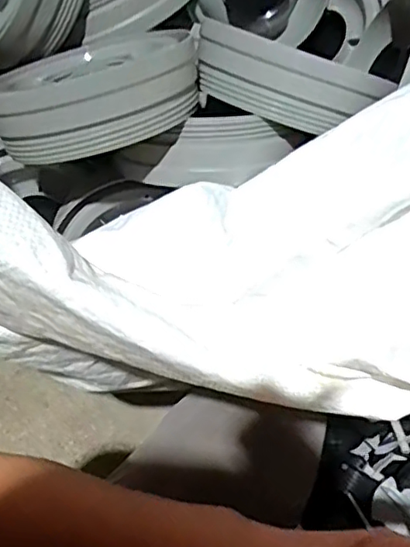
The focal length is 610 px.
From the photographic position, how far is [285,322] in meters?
0.39

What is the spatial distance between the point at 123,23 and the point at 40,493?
379 mm

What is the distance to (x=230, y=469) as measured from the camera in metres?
0.50

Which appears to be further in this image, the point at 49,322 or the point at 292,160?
the point at 292,160

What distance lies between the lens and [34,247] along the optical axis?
0.31 meters

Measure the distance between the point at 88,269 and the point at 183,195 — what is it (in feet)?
0.40

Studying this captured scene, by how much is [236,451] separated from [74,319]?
231 mm

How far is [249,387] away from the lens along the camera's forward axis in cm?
34.0

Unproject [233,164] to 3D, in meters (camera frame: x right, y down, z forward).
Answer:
(0.022, -0.083, 0.470)

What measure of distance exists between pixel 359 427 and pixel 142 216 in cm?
31.8

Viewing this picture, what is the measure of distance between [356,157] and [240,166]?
0.348ft

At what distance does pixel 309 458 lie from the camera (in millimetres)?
527

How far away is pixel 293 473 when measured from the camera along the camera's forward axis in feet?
1.73

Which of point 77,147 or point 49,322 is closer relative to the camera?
point 49,322

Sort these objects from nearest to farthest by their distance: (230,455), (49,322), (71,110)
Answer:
(49,322), (71,110), (230,455)

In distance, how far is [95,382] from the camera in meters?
0.55

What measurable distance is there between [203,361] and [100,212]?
205 millimetres

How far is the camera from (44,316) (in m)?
0.34

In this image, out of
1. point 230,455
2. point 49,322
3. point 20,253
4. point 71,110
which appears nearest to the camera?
point 20,253

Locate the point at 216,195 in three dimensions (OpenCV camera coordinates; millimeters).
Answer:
(8, -54, 428)

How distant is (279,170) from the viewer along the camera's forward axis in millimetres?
412

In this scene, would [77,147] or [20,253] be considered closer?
[20,253]

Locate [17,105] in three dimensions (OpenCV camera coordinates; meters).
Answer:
(-0.124, -0.110, 0.407)
